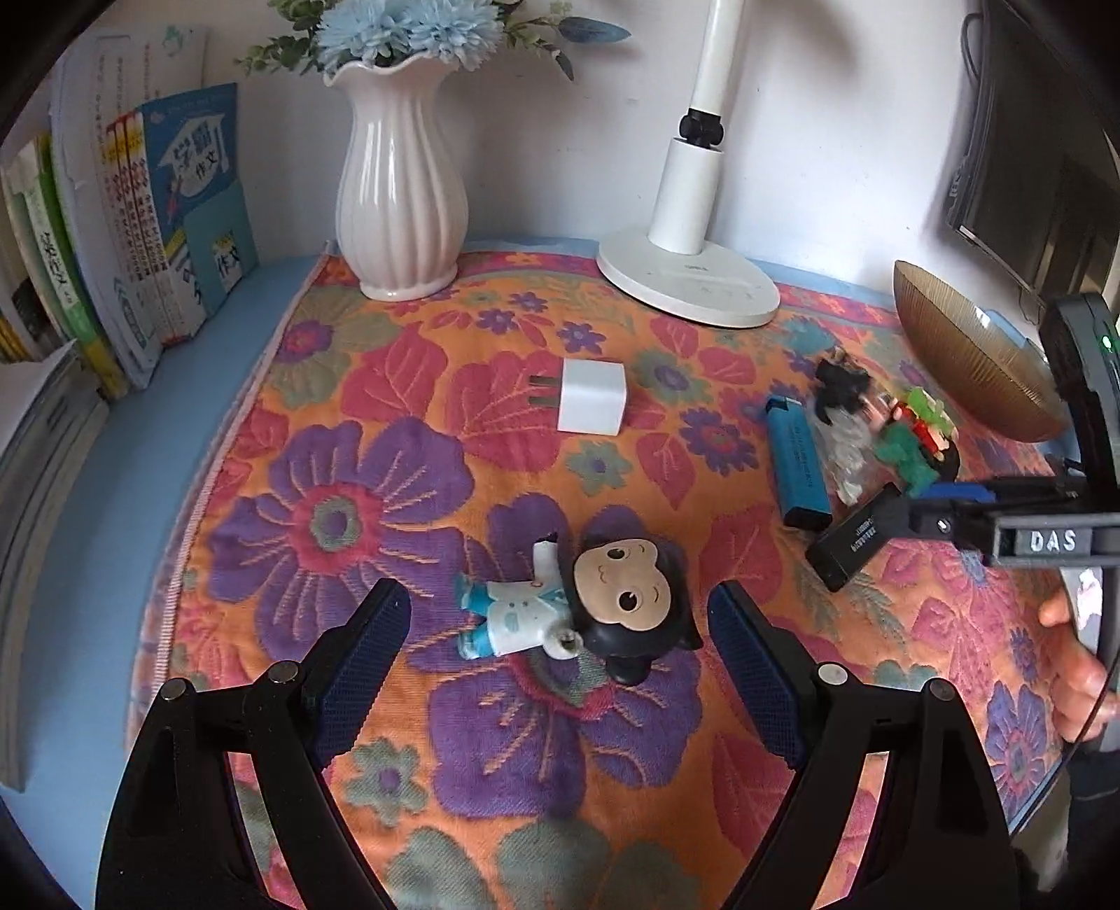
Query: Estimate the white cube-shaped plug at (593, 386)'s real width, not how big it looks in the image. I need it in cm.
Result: 2.9 centimetres
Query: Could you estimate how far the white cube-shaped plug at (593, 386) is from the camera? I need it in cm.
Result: 18.1 centimetres
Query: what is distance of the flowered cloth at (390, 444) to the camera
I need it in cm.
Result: 17.8 centimetres
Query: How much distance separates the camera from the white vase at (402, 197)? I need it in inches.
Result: 8.2 inches
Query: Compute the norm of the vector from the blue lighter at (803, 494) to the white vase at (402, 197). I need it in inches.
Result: 10.6 inches
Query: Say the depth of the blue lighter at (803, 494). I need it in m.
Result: 0.172 metres
